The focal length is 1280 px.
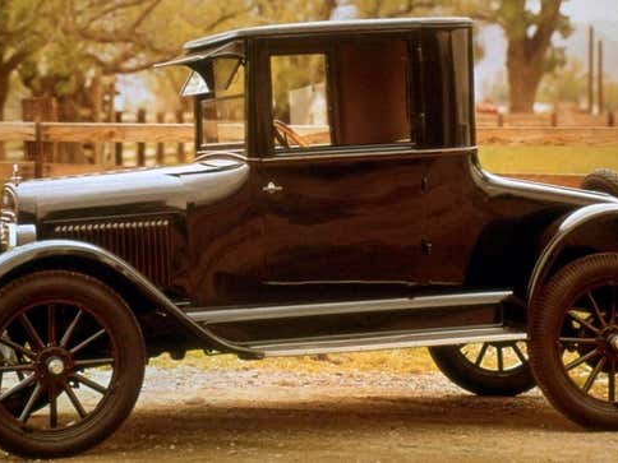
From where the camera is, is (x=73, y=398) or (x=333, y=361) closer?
(x=73, y=398)

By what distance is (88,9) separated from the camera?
2135cm

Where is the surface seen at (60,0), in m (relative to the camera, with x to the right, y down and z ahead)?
(-3.93, -3.66, 20.26)

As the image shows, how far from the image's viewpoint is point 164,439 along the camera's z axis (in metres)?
5.86

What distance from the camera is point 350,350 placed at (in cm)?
568

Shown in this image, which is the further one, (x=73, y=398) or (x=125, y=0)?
(x=125, y=0)

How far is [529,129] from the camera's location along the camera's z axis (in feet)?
33.7

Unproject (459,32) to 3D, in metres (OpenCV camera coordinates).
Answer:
(0.69, -0.92, 5.87)

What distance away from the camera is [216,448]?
561 cm

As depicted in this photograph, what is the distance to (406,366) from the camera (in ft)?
27.0

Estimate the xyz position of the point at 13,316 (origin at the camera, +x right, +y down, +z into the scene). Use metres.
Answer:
(-1.23, 0.36, 5.33)

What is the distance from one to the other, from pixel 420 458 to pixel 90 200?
6.02ft

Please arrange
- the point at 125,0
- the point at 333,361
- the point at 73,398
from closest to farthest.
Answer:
the point at 73,398
the point at 333,361
the point at 125,0

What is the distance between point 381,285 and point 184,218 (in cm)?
95

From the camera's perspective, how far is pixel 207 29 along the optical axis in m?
21.5

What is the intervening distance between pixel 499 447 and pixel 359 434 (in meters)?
0.69

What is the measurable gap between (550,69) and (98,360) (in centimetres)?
3096

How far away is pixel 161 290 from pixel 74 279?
47cm

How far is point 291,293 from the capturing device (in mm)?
5798

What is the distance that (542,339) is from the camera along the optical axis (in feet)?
19.2

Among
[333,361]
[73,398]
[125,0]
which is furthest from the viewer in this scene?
[125,0]

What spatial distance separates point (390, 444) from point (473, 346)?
10.0 feet

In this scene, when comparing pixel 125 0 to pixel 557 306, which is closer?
pixel 557 306
